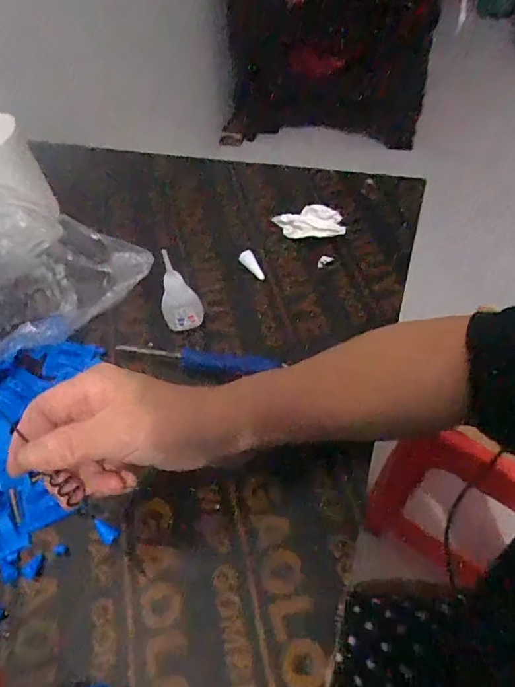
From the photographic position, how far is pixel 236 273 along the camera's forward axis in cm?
49.2

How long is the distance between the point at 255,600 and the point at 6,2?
2.435 feet

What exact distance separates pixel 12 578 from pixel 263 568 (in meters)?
0.17

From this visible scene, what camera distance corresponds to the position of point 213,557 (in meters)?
0.34

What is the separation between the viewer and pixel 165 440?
0.29 metres

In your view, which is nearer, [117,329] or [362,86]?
[362,86]

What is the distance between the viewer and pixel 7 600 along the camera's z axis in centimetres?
32.8

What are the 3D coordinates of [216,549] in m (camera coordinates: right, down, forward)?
(-0.028, 0.143, 0.337)

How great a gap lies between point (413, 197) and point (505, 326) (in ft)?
0.83

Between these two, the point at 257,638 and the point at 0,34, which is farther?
the point at 0,34

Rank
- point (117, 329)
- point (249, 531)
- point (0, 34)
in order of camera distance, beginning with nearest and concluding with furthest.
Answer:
point (249, 531) → point (117, 329) → point (0, 34)

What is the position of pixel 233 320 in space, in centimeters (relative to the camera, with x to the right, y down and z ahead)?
(-2.3, -2.2, 47.3)

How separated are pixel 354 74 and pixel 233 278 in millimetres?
207

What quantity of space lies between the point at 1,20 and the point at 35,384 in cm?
52.9

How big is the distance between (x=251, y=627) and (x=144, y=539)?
0.309 ft

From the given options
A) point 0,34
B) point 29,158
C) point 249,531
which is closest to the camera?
point 249,531

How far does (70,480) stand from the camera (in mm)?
296

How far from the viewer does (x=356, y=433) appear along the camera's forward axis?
366 mm

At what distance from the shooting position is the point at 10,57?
2.245 ft

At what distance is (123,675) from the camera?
0.30m

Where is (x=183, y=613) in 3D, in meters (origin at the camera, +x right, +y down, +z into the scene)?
(-0.048, 0.175, 0.317)

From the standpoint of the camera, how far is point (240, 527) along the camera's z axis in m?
0.34

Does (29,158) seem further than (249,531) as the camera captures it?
Yes
